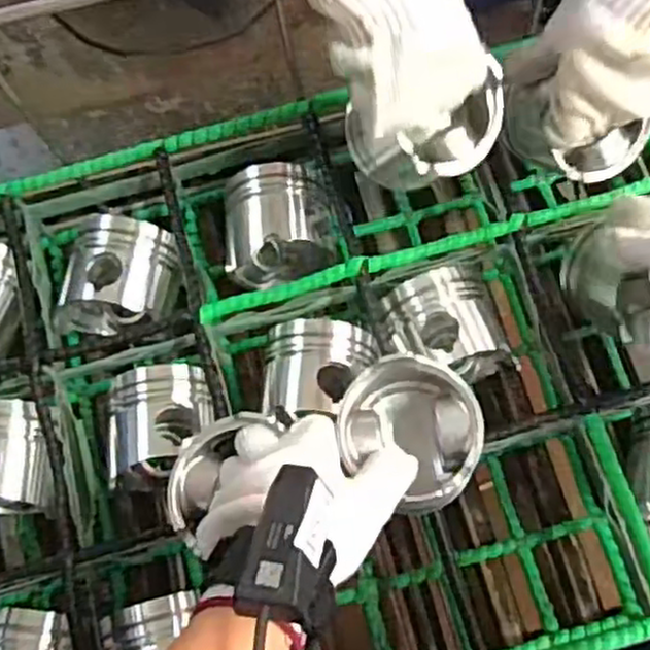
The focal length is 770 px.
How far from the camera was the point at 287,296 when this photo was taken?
60.4 cm

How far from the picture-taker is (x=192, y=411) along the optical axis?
58.8 cm

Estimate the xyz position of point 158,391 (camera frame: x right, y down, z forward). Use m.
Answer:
(-0.129, 0.054, 0.611)

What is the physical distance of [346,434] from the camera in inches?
19.04

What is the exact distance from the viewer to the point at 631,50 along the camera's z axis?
469 mm

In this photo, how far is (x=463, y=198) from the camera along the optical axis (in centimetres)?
70.4

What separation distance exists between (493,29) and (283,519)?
2.009 ft

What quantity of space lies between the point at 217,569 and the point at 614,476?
0.302 meters

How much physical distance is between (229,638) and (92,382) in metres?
0.396

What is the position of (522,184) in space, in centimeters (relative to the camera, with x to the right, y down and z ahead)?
(18.5, -12.8, 70.5)

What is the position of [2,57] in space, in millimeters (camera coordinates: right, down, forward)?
(-509, -424, 1262)

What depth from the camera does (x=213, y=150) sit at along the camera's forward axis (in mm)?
692

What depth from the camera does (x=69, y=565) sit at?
55.1cm

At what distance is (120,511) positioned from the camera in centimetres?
66.3

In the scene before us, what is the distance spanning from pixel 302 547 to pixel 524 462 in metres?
0.353

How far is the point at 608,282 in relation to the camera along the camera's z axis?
550mm

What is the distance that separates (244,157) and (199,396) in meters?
0.229
